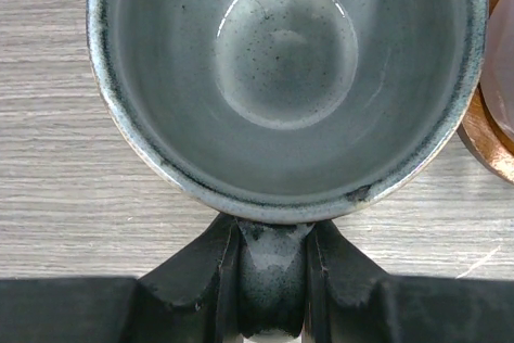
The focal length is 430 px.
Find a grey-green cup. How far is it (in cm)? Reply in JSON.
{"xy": [287, 45], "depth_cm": 13.6}
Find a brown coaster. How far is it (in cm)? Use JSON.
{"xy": [495, 150], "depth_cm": 16.8}
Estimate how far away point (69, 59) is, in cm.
18.2
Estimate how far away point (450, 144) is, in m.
0.179
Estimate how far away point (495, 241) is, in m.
0.185
